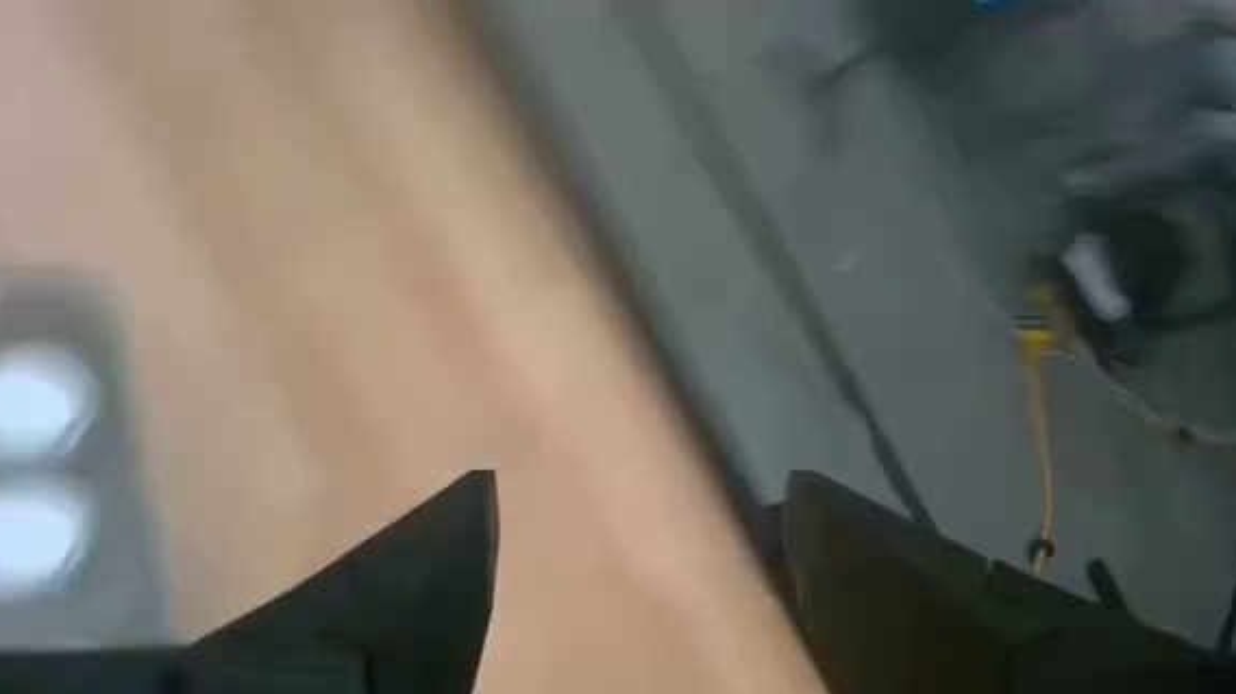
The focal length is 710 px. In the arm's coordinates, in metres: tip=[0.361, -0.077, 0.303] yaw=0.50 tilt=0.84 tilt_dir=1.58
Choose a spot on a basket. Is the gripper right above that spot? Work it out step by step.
Basket: pixel (109, 471)
Spot straight below the gripper: (325, 608)
Error right in the picture ≈ -0.111 m
Error up in the picture ≈ 0.060 m
Picture right, in the arm's axes = (cos(yaw), sin(yaw)) = (cos(0.50), sin(0.50)) = (0.878, 0.479)
Picture up, in the arm's axes = (-sin(yaw), cos(yaw)) = (-0.479, 0.878)
Move = error right * picture right + error up * picture up = -0.111 * (0.878, 0.479) + 0.060 * (-0.479, 0.878) = (-0.126, 0.000) m
Goal = tip + move = (0.361, -0.077) + (-0.126, 0.000) = (0.235, -0.077) m
Distance to move = sqrt((-0.126)^2 + 0.000^2) = 0.126 m
Lined up (within 0.02 m)? 0.126 >= 0.02, so no
